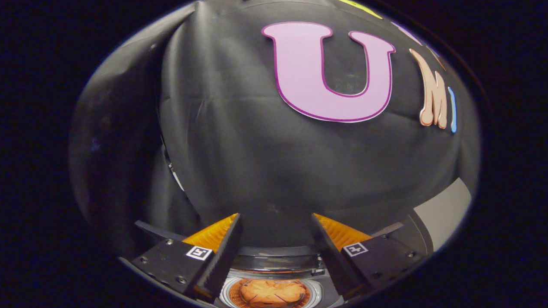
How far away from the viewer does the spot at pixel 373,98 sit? It's 9.1 in away.
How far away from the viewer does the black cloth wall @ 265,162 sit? It's 13.2 in away.
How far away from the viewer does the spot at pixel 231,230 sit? It's 4.1 in away.
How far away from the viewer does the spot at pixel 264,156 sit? It's 12.9 in away.
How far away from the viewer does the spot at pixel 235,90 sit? It's 10.4 in away.
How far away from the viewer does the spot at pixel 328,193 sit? It's 13.8 in away.
